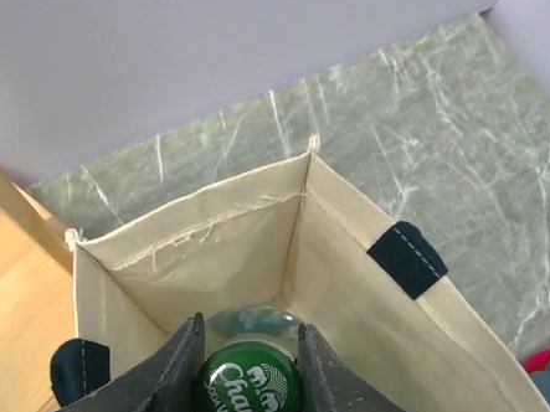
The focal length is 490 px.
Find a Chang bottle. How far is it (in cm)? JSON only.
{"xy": [247, 386], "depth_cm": 9.3}
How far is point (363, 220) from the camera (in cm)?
26.6
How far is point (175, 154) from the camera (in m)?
0.56
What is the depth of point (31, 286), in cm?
49.0
